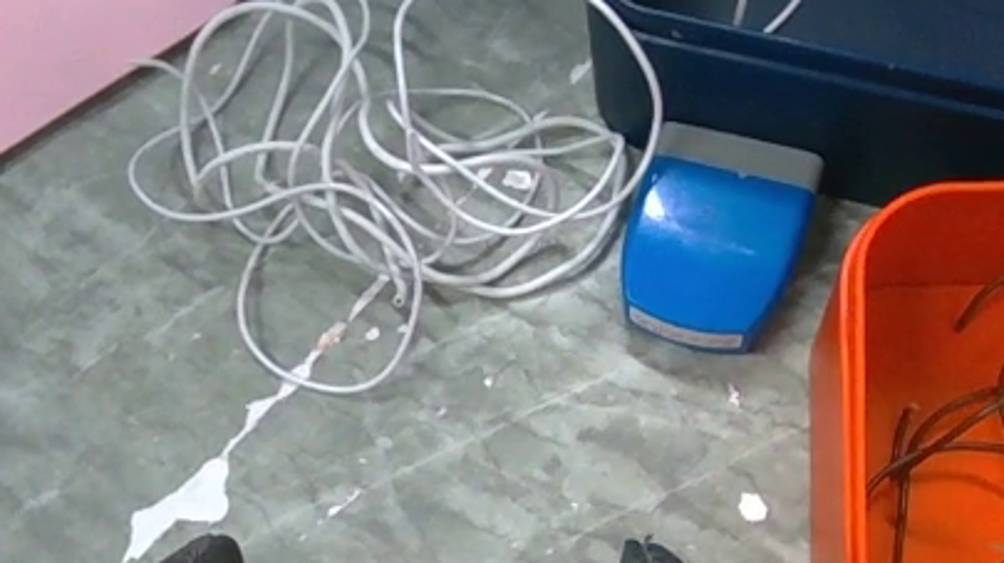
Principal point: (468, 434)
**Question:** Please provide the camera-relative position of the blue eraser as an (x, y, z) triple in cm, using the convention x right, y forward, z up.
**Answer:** [6.1, 26.7, 5.1]

